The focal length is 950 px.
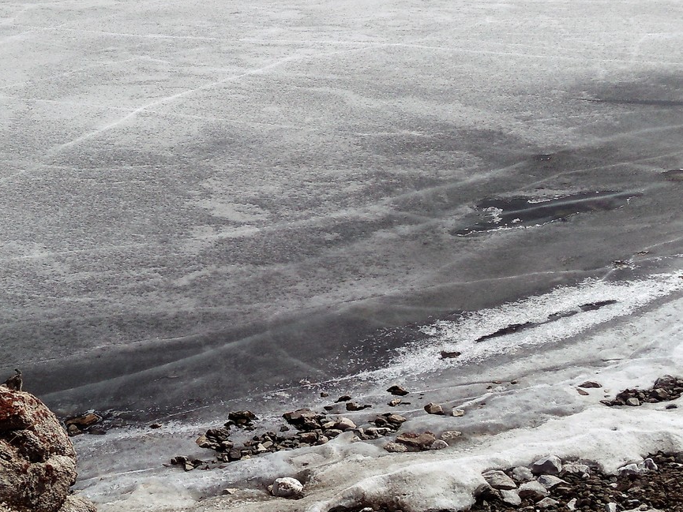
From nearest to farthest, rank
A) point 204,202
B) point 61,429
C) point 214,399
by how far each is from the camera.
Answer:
point 61,429, point 214,399, point 204,202

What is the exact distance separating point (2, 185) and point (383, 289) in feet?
11.5

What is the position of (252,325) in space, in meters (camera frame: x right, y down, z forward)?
(-0.57, 0.44, 6.06)

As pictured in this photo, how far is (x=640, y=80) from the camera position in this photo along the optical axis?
11006 mm

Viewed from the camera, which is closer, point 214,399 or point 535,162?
point 214,399

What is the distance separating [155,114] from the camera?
31.4 feet

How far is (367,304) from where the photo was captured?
20.8 feet

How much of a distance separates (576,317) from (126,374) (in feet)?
9.40

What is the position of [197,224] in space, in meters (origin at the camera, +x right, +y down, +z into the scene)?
(-1.11, -0.24, 7.32)

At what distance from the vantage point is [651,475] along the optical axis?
4.29 m

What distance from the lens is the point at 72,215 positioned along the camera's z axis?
7.41 m

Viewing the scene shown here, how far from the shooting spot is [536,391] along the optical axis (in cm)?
531

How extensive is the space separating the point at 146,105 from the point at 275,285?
407cm

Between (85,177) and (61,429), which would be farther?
(85,177)

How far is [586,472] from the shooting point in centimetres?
433

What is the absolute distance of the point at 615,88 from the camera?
1070 cm

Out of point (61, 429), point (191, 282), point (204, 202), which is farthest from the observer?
point (204, 202)

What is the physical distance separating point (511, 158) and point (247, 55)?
4187 millimetres

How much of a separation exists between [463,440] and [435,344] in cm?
115

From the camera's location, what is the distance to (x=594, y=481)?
427 cm

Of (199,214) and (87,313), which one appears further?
(199,214)

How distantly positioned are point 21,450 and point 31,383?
1418 mm

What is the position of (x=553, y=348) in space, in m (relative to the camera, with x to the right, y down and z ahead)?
(1.28, 0.56, 5.88)
